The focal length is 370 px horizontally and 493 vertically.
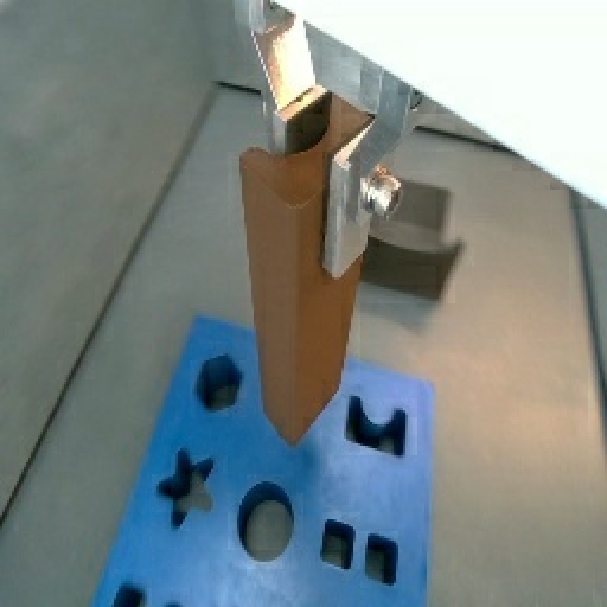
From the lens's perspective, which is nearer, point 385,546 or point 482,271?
point 385,546

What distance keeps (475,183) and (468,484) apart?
0.315 metres

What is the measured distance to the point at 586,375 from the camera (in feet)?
1.276

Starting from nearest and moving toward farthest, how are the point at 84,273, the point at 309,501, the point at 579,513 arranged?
the point at 309,501 → the point at 579,513 → the point at 84,273

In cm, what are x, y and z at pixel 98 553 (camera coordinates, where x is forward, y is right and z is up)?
(31.7, -17.1, -16.0)

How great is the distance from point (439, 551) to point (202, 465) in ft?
0.692

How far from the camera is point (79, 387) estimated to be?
38.1cm

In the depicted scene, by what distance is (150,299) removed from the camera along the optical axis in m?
0.427

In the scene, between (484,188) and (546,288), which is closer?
(546,288)

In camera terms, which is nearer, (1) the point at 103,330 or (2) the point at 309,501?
(2) the point at 309,501

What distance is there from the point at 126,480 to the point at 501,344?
1.304ft

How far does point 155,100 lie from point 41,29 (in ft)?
0.515

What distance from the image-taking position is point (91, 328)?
404mm

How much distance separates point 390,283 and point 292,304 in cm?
29.4

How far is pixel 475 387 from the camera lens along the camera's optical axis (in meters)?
0.383

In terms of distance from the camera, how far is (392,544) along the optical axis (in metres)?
0.282

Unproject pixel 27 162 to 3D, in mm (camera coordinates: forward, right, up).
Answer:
(311, -228, 91)

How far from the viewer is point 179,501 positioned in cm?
32.4

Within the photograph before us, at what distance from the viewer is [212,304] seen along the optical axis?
42.4cm

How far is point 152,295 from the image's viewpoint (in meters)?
0.429

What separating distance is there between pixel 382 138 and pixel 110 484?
0.345 metres

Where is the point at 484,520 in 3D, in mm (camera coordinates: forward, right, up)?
(330, 169, -144)

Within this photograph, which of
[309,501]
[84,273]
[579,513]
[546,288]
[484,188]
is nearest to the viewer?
[309,501]
